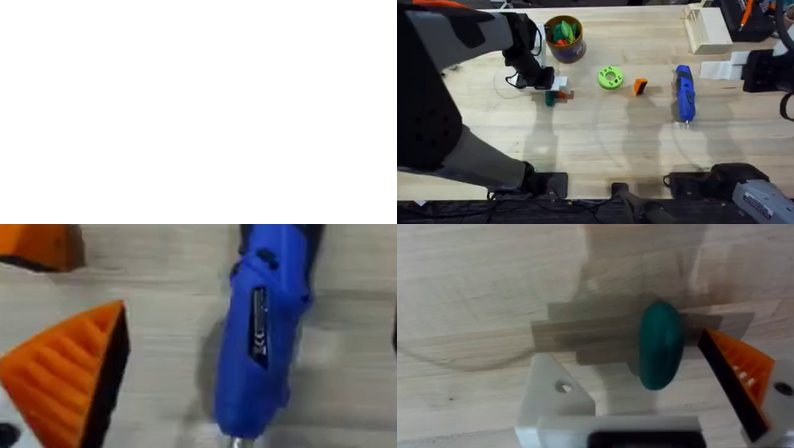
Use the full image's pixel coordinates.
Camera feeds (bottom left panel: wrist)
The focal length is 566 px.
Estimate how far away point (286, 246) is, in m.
0.357
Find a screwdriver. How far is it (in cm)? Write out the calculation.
Position in the image: (272, 278)
Endpoints: (230, 293), (309, 307)
Size in the image = √((309 - 230)² + (307 - 293)²) = 80 px
Real size ≈ 5.1 cm
Distance from the camera = focal length × real size / size in the image = 566 × 5.1 / 80 = 36.1 cm
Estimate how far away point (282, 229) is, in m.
0.359
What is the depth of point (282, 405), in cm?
35.8
